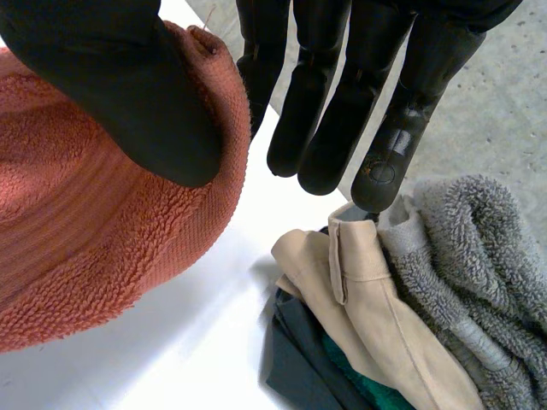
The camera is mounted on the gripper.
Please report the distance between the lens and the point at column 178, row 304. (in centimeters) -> 22.9 centimeters
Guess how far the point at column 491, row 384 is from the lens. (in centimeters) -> 19.4 centimeters
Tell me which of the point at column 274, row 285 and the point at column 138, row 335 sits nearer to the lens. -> The point at column 138, row 335
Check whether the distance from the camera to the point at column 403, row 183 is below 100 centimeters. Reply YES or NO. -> YES
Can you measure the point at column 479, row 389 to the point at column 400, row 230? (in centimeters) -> 10.8 centimeters
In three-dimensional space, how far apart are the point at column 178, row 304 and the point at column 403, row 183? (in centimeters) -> 49.2 centimeters
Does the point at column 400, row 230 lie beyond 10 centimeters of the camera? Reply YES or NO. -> YES
